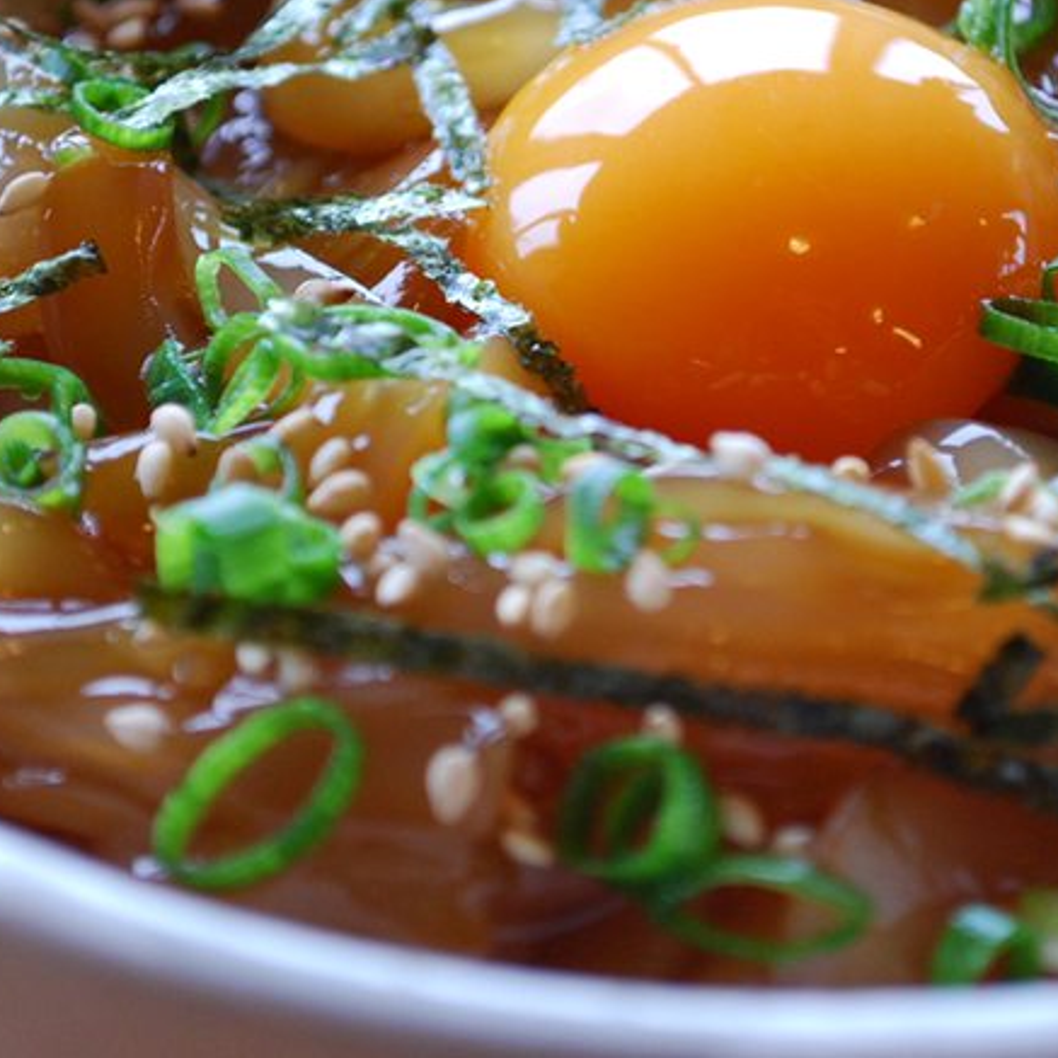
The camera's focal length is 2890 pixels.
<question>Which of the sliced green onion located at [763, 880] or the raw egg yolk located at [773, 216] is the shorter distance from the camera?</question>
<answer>The sliced green onion is the nearer one.</answer>
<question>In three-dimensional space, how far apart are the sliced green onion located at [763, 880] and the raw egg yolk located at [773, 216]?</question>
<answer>Roughly 0.05 m in a straight line.</answer>
